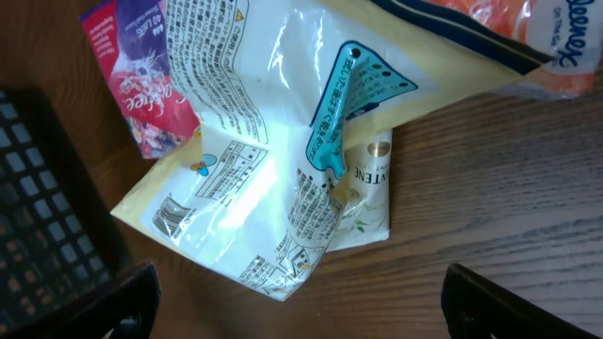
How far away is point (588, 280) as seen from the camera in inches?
6.35

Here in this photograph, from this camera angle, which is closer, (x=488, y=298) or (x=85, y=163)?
(x=488, y=298)

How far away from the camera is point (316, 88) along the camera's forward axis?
0.320 feet

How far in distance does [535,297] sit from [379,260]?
0.313 ft

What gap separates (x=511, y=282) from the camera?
0.184 m

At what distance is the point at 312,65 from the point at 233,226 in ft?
0.333

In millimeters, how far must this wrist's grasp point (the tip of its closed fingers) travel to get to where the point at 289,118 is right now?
57

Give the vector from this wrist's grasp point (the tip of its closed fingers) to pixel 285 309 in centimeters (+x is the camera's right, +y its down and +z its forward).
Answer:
(-1.4, 11.4, 22.8)

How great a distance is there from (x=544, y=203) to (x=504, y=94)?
0.062 m

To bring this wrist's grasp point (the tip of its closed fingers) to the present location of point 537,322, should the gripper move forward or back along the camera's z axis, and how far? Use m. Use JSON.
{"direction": "back", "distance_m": 0.035}

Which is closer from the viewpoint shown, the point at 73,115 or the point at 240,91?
the point at 240,91

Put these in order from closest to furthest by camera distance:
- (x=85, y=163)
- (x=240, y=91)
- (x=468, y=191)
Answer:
(x=240, y=91)
(x=468, y=191)
(x=85, y=163)

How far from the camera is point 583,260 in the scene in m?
0.159

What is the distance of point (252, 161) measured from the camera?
0.472ft

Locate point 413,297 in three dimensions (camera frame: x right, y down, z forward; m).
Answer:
(0.085, 0.096, 0.227)

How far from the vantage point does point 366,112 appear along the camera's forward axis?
11.5 cm

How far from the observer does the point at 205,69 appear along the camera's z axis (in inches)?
4.37

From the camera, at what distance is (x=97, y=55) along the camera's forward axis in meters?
0.231

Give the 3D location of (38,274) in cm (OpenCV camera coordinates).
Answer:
(-34.8, 14.2, 40.4)

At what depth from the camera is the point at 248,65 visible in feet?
0.331

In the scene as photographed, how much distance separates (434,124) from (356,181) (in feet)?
0.191

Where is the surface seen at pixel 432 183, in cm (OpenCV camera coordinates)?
(8.3, 0.9, 18.8)

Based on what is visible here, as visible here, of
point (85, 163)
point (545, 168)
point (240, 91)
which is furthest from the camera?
point (85, 163)

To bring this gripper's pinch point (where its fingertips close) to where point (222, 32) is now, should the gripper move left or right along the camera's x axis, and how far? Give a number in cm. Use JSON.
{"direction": "left", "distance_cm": 2.4}

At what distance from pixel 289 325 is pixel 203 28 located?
315 mm

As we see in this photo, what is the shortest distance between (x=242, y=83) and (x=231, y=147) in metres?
0.046
